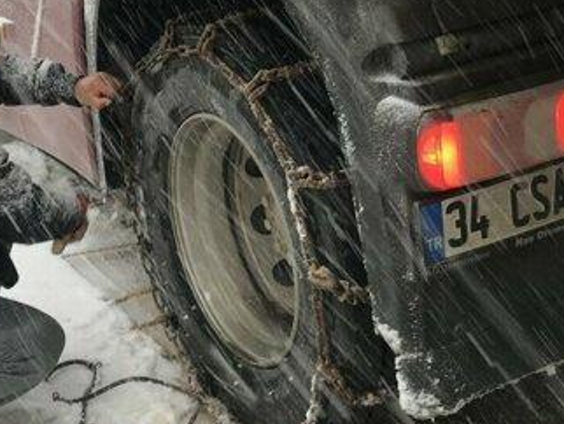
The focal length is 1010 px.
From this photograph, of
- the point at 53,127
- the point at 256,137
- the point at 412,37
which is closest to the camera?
the point at 412,37

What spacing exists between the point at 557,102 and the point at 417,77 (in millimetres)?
328

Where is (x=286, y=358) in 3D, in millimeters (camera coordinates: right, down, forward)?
(9, 356, 2500)

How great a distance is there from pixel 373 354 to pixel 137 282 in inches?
62.3

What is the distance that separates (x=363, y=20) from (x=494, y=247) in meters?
0.53

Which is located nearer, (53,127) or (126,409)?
(126,409)

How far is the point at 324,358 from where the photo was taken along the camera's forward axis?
2.28 m

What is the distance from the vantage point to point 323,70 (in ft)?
6.69

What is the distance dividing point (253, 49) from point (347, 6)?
18.0 inches

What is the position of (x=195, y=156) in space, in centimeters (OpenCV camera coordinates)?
(-24, -15, 277)

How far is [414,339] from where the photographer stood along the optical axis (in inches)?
80.6

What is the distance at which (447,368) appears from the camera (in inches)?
82.0

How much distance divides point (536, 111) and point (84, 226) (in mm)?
1280

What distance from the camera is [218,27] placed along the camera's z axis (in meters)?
2.43

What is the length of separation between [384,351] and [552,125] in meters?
0.62

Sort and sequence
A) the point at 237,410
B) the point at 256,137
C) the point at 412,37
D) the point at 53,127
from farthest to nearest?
the point at 53,127 → the point at 237,410 → the point at 256,137 → the point at 412,37

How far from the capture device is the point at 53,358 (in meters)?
2.78

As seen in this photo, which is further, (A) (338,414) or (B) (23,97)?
(B) (23,97)

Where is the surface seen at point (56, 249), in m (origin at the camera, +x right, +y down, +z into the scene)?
(-0.60, 0.10, 2.67)

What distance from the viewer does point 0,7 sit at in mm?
3623

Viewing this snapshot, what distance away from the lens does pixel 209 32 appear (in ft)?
7.98

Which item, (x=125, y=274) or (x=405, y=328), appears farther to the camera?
(x=125, y=274)

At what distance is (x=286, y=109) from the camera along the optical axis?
2.25m
